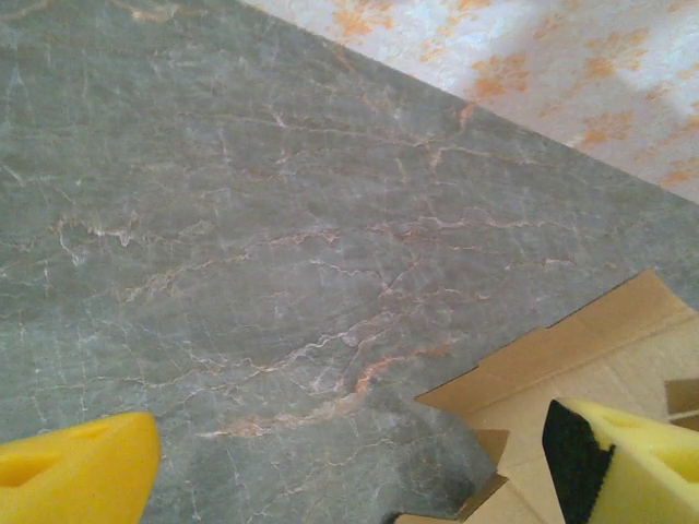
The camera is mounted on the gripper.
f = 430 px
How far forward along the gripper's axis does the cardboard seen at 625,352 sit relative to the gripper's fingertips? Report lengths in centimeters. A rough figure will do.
9
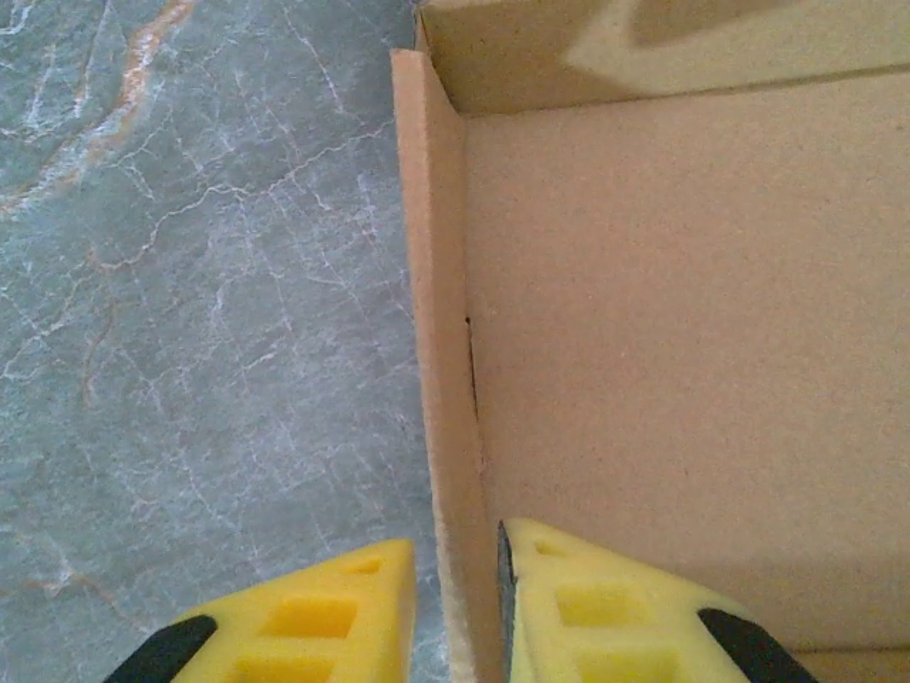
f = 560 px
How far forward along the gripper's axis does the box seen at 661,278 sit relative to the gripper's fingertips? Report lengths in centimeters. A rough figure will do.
6
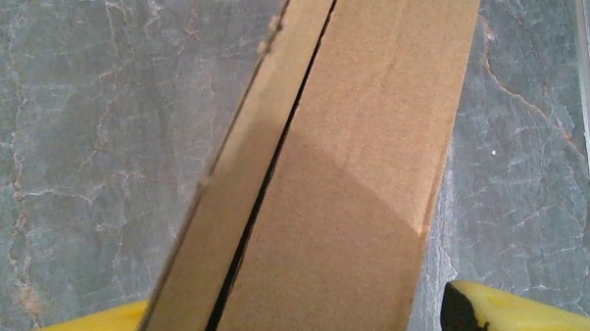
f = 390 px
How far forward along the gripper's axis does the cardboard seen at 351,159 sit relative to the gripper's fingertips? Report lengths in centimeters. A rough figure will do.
1
